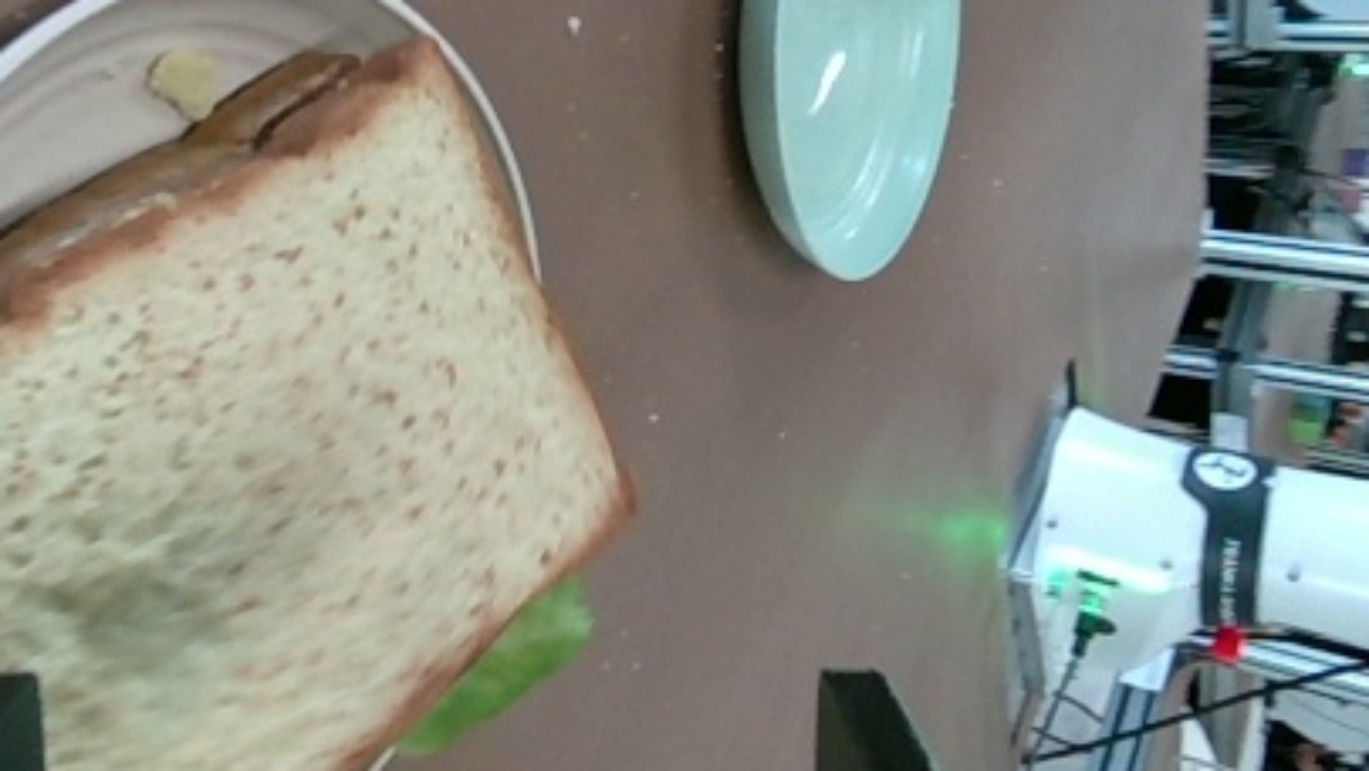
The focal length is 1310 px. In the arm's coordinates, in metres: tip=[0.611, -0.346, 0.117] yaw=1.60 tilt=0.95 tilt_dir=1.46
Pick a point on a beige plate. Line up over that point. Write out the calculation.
Beige plate: pixel (59, 106)
Spot straight below the gripper: (44, 537)
Gap right in the picture ≈ 0.036 m
Gap up in the picture ≈ 0.064 m
Picture right, in the arm's axes = (cos(yaw), sin(yaw)) = (cos(1.60), sin(1.60)) = (-0.029, 1.000)
Picture up, in the arm's axes = (-sin(yaw), cos(yaw)) = (-1.000, -0.029)
Move = gap right × picture right + gap up × picture up = 0.036 × (-0.029, 1.000) + 0.064 × (-1.000, -0.029) = (-0.065, 0.034) m
Target = tip + move = (0.611, -0.346) + (-0.065, 0.034) = (0.546, -0.312) m
Length of the move = √((-0.065)² + 0.034²) = 0.073 m
Lined up to begin with (within 0.02 m)? 0.073 ≥ 0.02, so no
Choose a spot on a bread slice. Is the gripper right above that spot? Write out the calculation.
Bread slice: pixel (255, 451)
Spot straight below the gripper: (44, 537)
Gap right in the picture ≈ 0.038 m
Gap up in the picture ≈ 0.004 m
Picture right, in the arm's axes = (cos(yaw), sin(yaw)) = (cos(1.60), sin(1.60)) = (-0.029, 1.000)
Picture up, in the arm's axes = (-sin(yaw), cos(yaw)) = (-1.000, -0.029)
Move = gap right × picture right + gap up × picture up = 0.038 × (-0.029, 1.000) + 0.004 × (-1.000, -0.029) = (-0.005, 0.038) m
Target = tip + move = (0.611, -0.346) + (-0.005, 0.038) = (0.606, -0.308) m
Length of the move = √((-0.005)² + 0.038²) = 0.038 m
Lined up (within 0.02 m)? 0.038 ≥ 0.02, so no
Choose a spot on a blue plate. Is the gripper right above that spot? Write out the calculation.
Blue plate: pixel (850, 18)
Spot straight below the gripper: (44, 537)
Gap right in the picture ≈ 0.422 m
Gap up in the picture ≈ 0.056 m
Picture right, in the arm's axes = (cos(yaw), sin(yaw)) = (cos(1.60), sin(1.60)) = (-0.029, 1.000)
Picture up, in the arm's axes = (-sin(yaw), cos(yaw)) = (-1.000, -0.029)
Move = gap right × picture right + gap up × picture up = 0.422 × (-0.029, 1.000) + 0.056 × (-1.000, -0.029) = (-0.068, 0.420) m
Target = tip + move = (0.611, -0.346) + (-0.068, 0.420) = (0.543, 0.074) m
Length of the move = √((-0.068)² + 0.420²) = 0.425 m
Lined up (within 0.02 m)? 0.425 ≥ 0.02, so no
